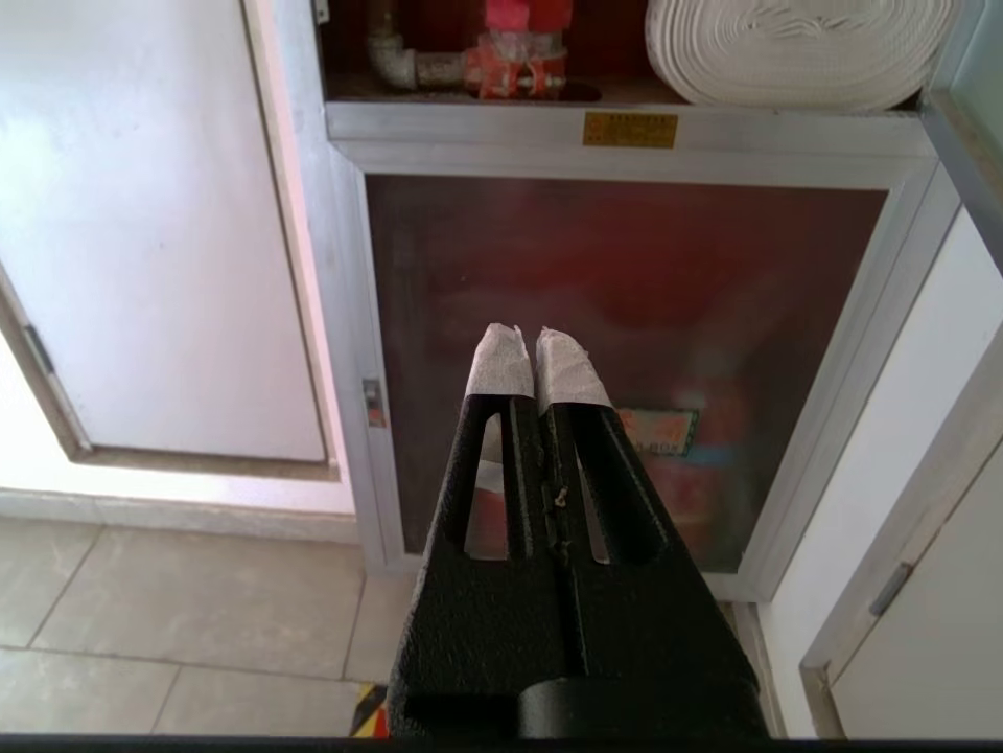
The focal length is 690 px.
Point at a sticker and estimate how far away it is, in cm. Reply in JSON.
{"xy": [616, 129], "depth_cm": 69.3}
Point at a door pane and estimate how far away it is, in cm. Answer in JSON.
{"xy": [691, 275], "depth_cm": 79.3}
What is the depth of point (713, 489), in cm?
101.2
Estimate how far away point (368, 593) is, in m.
1.367
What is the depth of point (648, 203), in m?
0.742
